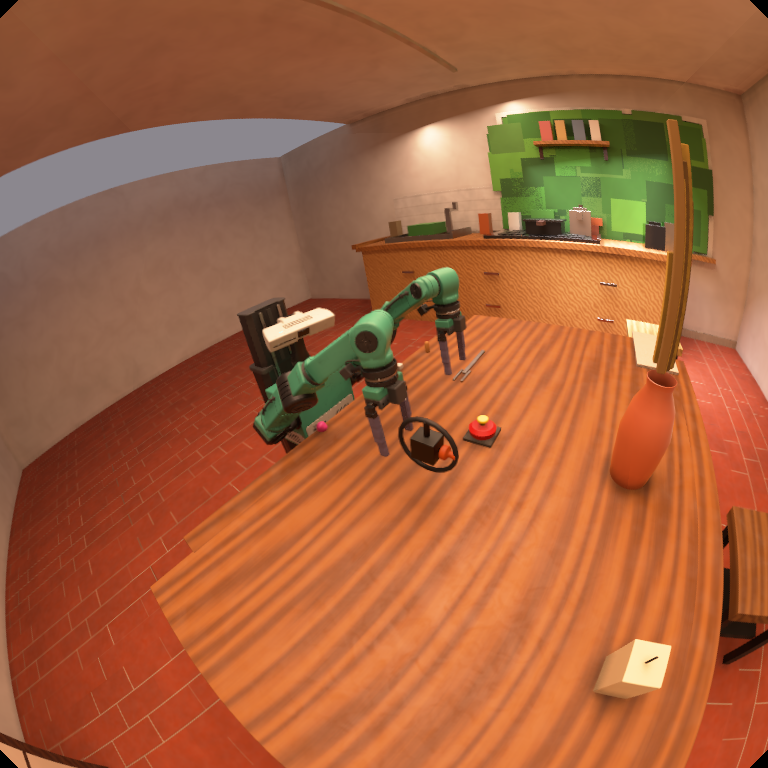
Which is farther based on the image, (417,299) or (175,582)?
(417,299)

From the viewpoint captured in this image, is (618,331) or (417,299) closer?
(417,299)

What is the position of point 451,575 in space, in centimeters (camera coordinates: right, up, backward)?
(11.2, -31.9, -45.9)

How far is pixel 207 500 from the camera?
169.2 cm

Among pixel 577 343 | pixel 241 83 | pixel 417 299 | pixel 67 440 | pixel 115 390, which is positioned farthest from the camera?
pixel 115 390

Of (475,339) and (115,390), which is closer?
(475,339)

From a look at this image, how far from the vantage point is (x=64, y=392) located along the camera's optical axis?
2721 millimetres

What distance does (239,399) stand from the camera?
9.131 ft

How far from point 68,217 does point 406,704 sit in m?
5.215

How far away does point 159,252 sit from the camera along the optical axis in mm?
3497

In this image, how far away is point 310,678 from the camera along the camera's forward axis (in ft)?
1.062

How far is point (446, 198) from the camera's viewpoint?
343.7 centimetres

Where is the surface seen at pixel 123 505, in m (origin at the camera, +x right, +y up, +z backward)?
(-1.906, -0.889, -1.672)

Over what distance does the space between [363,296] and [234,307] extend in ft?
7.041

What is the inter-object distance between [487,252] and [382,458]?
276.3 centimetres

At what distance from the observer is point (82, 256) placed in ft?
8.489

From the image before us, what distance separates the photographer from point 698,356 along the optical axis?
2051mm

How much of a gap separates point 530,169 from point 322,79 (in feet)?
7.554

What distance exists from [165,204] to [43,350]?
2.644 meters

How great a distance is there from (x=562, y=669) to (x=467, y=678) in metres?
0.139

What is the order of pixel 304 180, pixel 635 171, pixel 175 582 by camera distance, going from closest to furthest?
pixel 175 582
pixel 635 171
pixel 304 180

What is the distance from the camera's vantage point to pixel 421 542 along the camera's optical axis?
0.528 metres

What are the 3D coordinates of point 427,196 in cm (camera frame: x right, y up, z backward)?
(55.3, 238.5, -356.3)
